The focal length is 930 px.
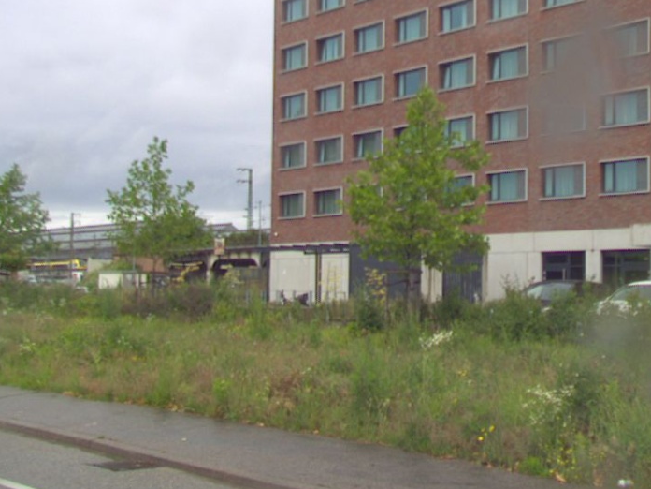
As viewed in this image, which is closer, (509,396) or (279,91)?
(509,396)

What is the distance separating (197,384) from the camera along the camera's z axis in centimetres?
1130

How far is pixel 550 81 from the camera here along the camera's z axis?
44.3 m

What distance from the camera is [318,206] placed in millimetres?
56716

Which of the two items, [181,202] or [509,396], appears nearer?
[509,396]

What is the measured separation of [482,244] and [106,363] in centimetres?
914

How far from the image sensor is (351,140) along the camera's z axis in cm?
5419

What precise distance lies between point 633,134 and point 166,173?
2330cm

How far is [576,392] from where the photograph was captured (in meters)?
8.00

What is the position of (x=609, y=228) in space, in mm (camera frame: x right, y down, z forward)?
(12858, -725, 41586)

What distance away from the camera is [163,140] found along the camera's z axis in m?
27.7

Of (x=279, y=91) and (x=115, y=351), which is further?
(x=279, y=91)

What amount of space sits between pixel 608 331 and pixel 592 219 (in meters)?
26.6

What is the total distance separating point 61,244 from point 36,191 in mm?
2209

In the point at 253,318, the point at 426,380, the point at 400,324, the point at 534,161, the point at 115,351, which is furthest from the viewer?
the point at 534,161

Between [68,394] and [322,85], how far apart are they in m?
45.0

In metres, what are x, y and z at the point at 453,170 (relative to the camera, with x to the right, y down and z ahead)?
(2.60, -1.45, 18.82)

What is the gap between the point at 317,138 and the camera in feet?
184

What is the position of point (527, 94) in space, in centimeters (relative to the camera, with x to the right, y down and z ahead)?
(992, -715, 4526)

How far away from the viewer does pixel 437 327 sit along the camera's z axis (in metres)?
20.3

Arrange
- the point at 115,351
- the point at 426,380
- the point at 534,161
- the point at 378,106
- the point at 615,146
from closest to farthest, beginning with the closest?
the point at 426,380
the point at 115,351
the point at 615,146
the point at 534,161
the point at 378,106

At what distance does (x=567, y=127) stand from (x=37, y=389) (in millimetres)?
34585

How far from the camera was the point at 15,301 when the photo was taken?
3128 centimetres
